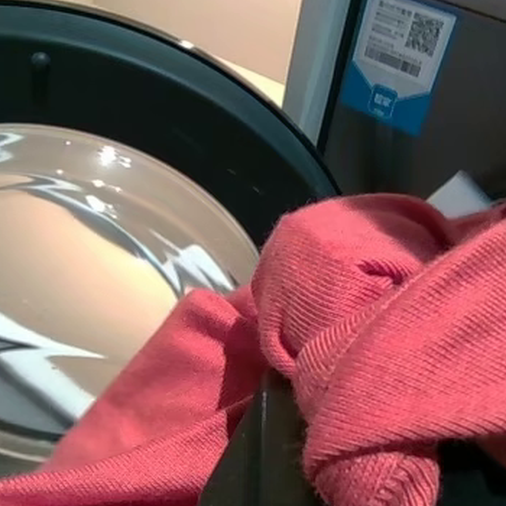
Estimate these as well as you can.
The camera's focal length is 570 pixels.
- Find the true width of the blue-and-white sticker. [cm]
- about 5.7 centimeters
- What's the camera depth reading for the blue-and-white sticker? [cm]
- about 34.4 centimeters
